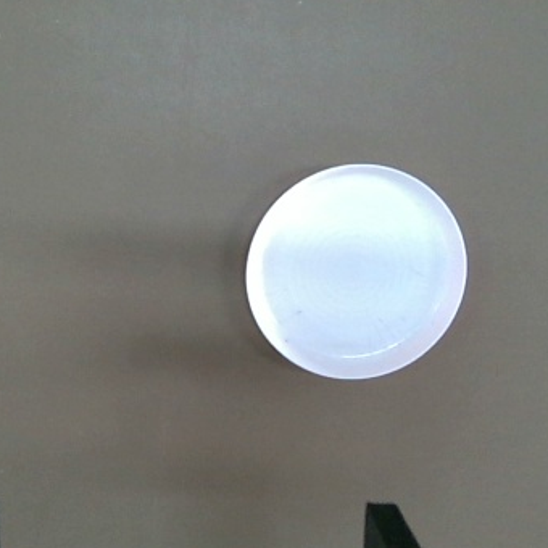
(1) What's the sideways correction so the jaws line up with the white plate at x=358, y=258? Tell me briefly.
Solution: Just about 12.6 cm right.
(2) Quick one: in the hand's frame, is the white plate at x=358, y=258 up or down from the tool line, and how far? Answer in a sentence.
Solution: I'd say 4.3 cm up.
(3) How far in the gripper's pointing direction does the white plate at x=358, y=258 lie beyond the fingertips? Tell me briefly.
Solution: Around 37.6 cm forward.
